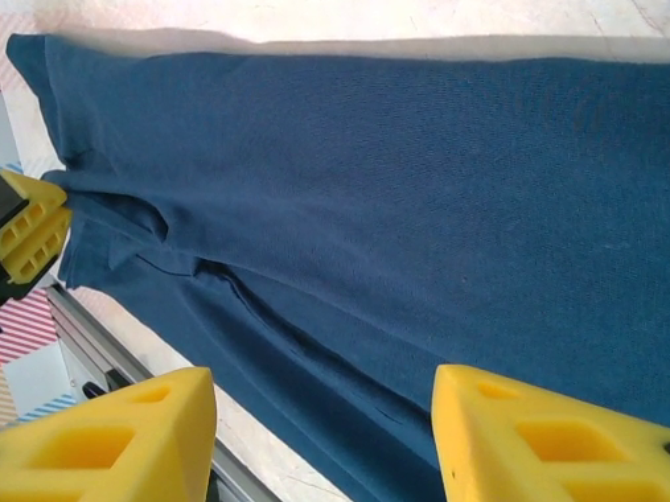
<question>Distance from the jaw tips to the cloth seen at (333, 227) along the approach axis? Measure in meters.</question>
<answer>The cloth seen at (333, 227): 0.109 metres.</answer>
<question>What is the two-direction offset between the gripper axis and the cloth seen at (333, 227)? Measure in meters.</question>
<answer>Move 0.006 metres to the right and 0.028 metres down.</answer>
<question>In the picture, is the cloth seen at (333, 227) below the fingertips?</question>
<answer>No.</answer>
